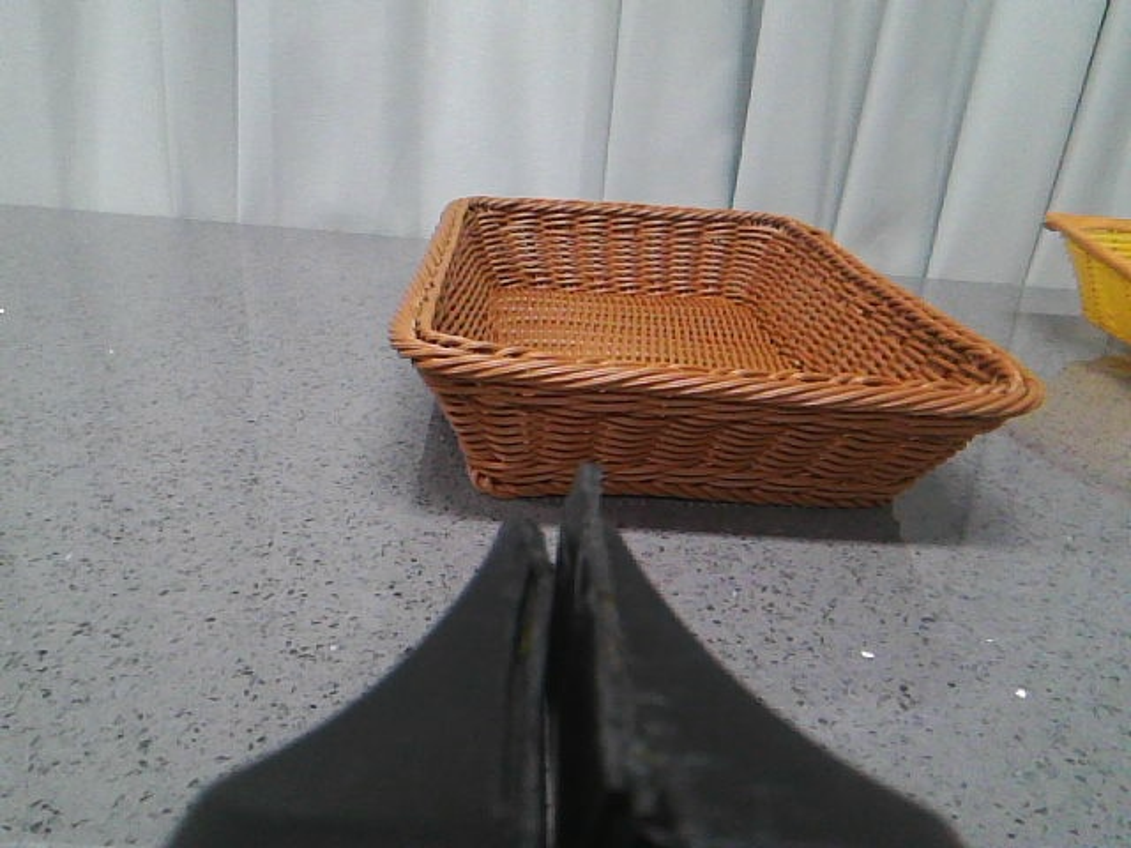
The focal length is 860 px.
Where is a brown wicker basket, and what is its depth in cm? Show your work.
Position in the image: (709, 433)
Edges: (391, 344), (1019, 362)
Size in pixels = sqrt((1019 - 391)^2 + (362 - 344)^2) = 628 px
Real size: about 24.0 cm
Depth = focal length * real size / size in pixels = 860 * 24.0 / 628 = 32.9 cm
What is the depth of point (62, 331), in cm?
47.9
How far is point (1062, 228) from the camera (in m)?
0.613
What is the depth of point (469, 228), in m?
0.567
